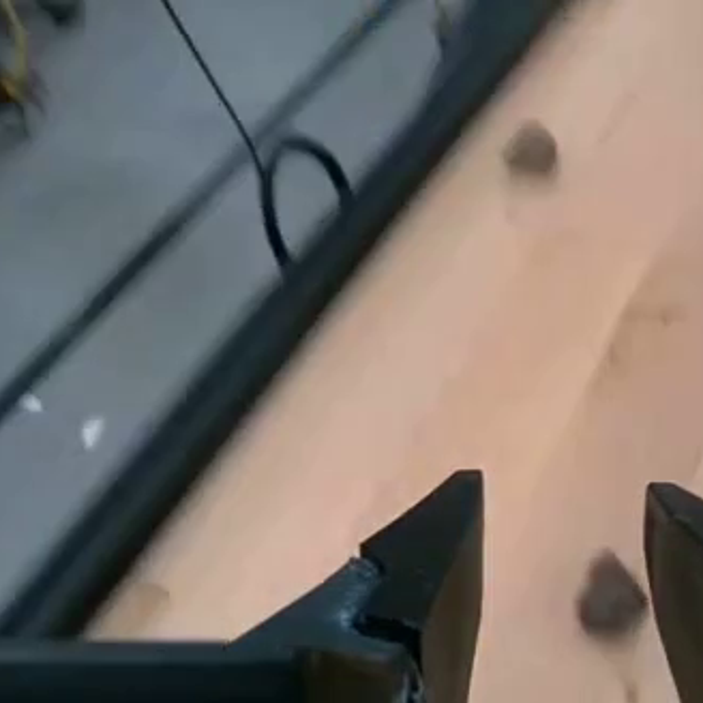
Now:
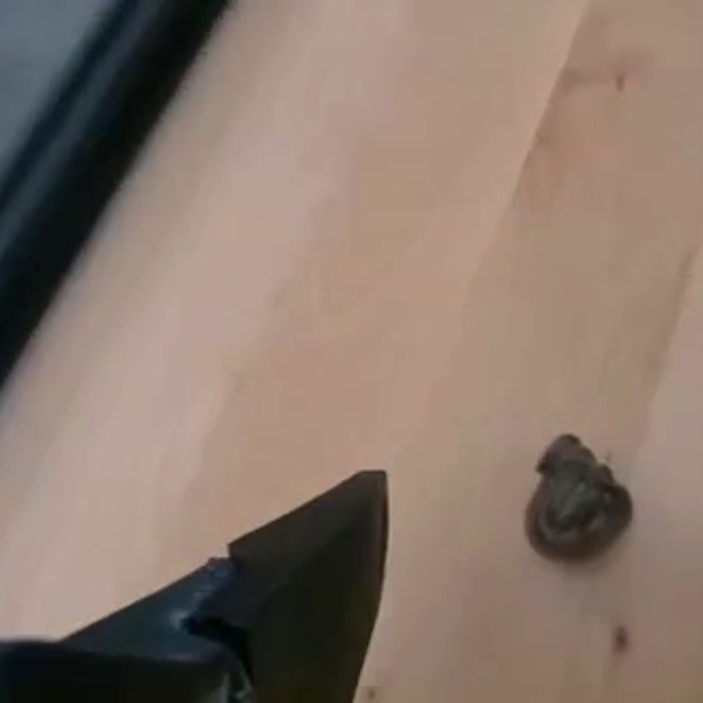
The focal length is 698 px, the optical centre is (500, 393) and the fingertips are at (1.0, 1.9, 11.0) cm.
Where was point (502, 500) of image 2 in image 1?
[561, 592]
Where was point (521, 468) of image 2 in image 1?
[576, 571]
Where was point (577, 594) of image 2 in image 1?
[608, 666]
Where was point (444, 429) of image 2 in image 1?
[525, 537]
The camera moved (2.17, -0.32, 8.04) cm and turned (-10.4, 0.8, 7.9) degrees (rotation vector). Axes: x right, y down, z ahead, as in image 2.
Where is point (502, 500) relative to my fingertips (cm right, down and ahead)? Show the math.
Match in image 1: (561, 592)
Lens distortion: small
Corrected for the turn = (561, 592) rotated by (10.4, -0.8, -7.9) degrees = (567, 451)
Shift in x = 567 − 502 = 65 px
Pixels from centre = 567 − 500 = 67 px
Depth = (focal length × move right − pixels from centre × move ahead) / shift = (698 × 2.17 − 67 × 8.04) / 65 = (1514.66 − 538.68) / 65 = 975.98 / 65 = 15.0 cm
Right of the camera = (x − centre x) × depth / focal length = (502 − 500) × 15.0 / 698 = 0.0 cm
Down from the camera = (y − centre y) × depth / focal length = (500 − 393) × 15.0 / 698 = 2.3 cm
Offset = (right, down, depth) − fingertips = (0.0, 2.3, 15.0) − (1.0, 1.9, 11.0) = (-1.0, 0.4, 4.0) cm
Between the fingers? no
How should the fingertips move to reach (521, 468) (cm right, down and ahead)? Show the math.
Match in image 1: (576, 571)
Lens distortion: small
Corrected for the turn = (576, 571) rotated by (10.4, -0.8, -7.9) degrees = (579, 430)
Shift in x = 579 − 521 = 58 px
Pixels from centre = 579 − 500 = 79 px
Depth = (focal length × move right − pixels from centre × move ahead) / shift = (698 × 2.17 − 79 × 8.04) / 58 = (1514.66 − 635.16) / 58 = 879.5 / 58 = 15.2 cm
Right of the camera = (x − centre x) × depth / focal length = (521 − 500) × 15.2 / 698 = 0.5 cm
Down from the camera = (y − centre y) × depth / focal length = (468 − 393) × 15.2 / 698 = 1.6 cm
Offset = (right, down, depth) − fingertips = (0.5, 1.6, 15.2) − (1.0, 1.9, 11.0) = (-0.5, -0.3, 4.2) cm
Between the fingers? no
